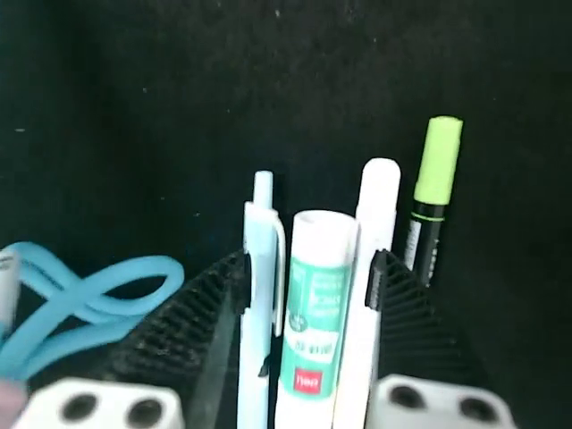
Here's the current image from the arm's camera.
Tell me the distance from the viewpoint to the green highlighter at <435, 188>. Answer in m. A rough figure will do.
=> Approximately 0.13 metres.
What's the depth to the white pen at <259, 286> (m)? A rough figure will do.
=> Approximately 0.13 metres.
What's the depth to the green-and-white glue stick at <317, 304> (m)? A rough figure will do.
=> Approximately 0.13 metres.
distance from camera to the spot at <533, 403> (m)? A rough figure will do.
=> Approximately 0.15 metres.
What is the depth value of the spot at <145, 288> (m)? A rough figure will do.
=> Approximately 0.15 metres.
